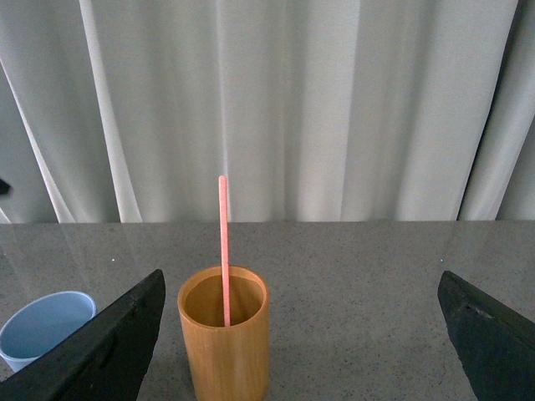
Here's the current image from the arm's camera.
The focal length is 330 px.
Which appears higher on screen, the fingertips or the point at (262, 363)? the fingertips
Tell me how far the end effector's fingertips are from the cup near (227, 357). around 8.4 inches
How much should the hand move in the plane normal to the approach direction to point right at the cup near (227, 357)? left 1.7 inches and down 7.2 inches
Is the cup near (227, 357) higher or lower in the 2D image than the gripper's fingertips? lower
